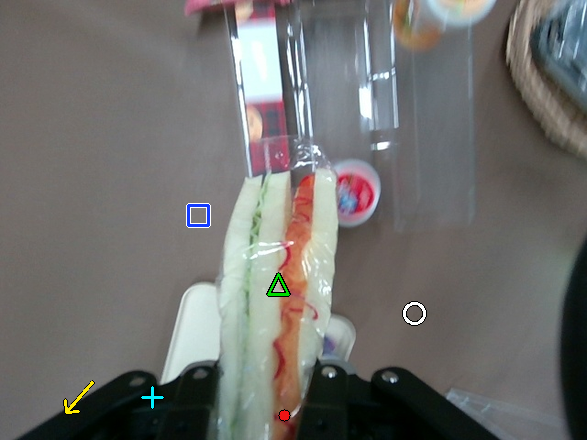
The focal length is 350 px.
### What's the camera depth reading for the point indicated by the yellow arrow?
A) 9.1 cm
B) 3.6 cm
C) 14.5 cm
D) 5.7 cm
A

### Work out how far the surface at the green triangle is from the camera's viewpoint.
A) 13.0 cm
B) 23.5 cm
A

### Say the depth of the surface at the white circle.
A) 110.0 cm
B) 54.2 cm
B

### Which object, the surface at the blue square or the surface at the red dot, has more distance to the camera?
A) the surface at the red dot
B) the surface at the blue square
B

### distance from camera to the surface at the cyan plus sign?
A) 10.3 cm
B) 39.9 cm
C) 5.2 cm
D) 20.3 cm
A

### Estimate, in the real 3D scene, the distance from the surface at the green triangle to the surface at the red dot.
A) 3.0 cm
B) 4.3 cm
B

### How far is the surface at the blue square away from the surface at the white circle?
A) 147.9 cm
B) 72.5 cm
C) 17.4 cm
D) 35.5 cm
D

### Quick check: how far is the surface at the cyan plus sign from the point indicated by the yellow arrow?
2.1 cm

